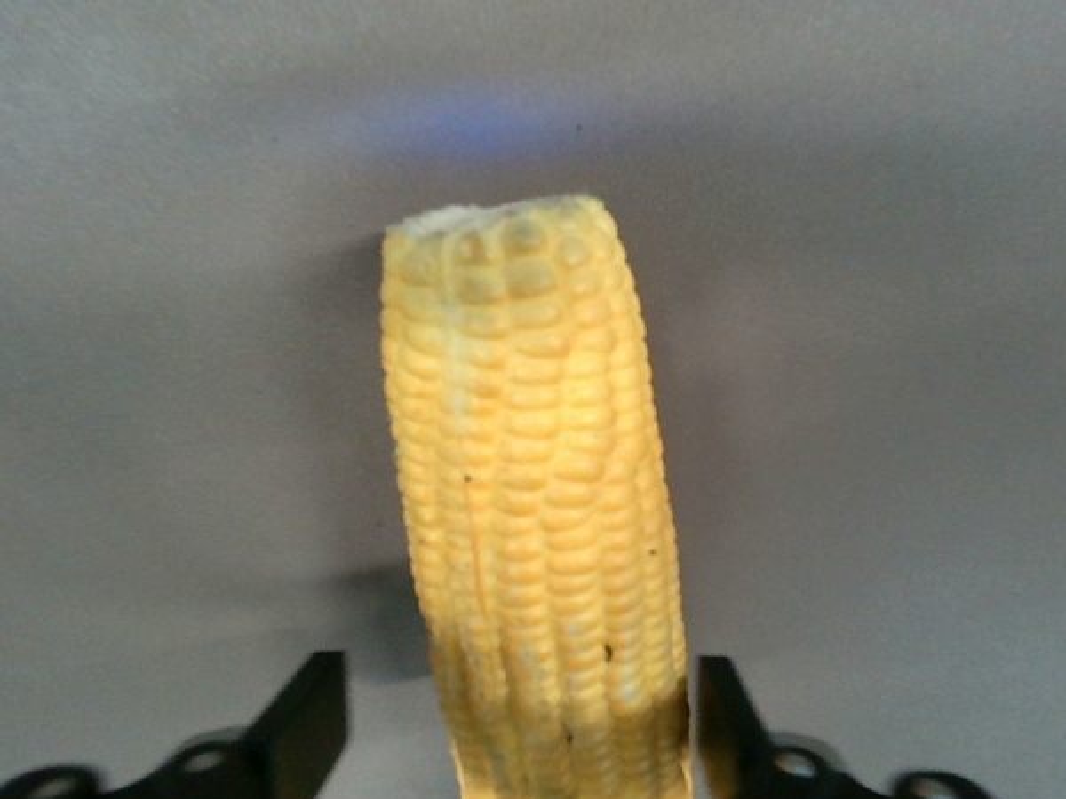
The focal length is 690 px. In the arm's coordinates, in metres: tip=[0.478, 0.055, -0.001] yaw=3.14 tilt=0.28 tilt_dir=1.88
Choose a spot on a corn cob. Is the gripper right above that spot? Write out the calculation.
Corn cob: pixel (537, 535)
Where the gripper would land: (527, 678)
Error right in the picture ≈ 0.002 m
Error up in the picture ≈ 0.062 m
Picture right, in the arm's axes = (cos(yaw), sin(yaw)) = (cos(3.14), sin(3.14)) = (-1.000, 0.002)
Picture up, in the arm's axes = (-sin(yaw), cos(yaw)) = (-0.002, -1.000)
Move = error right · picture right + error up · picture up = 0.002 · (-1.000, 0.002) + 0.062 · (-0.002, -1.000) = (-0.002, -0.062) m
Target = tip + move = (0.478, 0.055) + (-0.002, -0.062) = (0.476, -0.007) m
Length of the move = √((-0.002)² + (-0.062)²) = 0.062 m
Lined up (within 0.02 m)? 0.062 ≥ 0.02, so no
